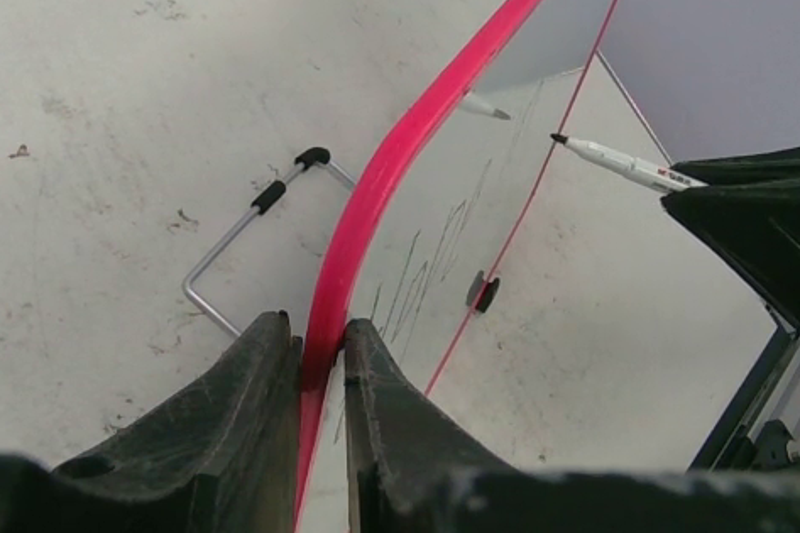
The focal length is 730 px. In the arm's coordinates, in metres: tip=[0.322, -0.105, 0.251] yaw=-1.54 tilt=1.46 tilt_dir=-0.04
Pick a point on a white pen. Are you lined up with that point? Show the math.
White pen: pixel (638, 170)
Going straight down, the gripper lands at: (33, 522)
Gap right in the picture ≈ 0.169 m
Gap up in the picture ≈ 0.127 m
Picture right, in the arm's axes = (cos(yaw), sin(yaw)) = (cos(-1.54), sin(-1.54)) = (0.031, -1.000)
Picture up, in the arm's axes = (-sin(yaw), cos(yaw)) = (1.000, 0.031)
Move = gap right × picture right + gap up × picture up = 0.169 × (0.031, -1.000) + 0.127 × (1.000, 0.031) = (0.132, -0.165) m
New position = tip + move = (0.322, -0.105) + (0.132, -0.165) = (0.454, -0.270) m
Distance to move = √(0.132² + (-0.165)²) = 0.211 m
Lined up (within 0.02 m)? 0.211 ≥ 0.02, so no
